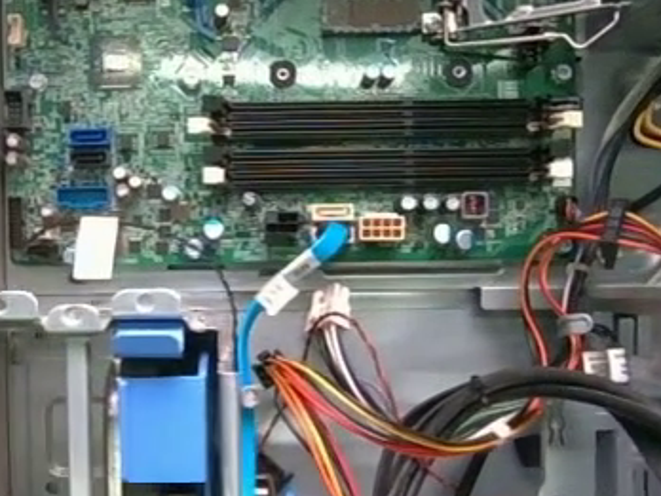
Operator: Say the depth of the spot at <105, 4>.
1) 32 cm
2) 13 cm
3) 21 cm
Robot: 1)
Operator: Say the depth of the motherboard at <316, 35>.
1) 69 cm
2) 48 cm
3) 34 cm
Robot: 3)
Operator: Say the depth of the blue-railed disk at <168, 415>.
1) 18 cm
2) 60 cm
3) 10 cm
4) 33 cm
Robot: 1)
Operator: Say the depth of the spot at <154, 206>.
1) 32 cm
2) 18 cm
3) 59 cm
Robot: 1)
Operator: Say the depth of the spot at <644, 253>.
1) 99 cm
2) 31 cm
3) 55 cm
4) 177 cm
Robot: 2)
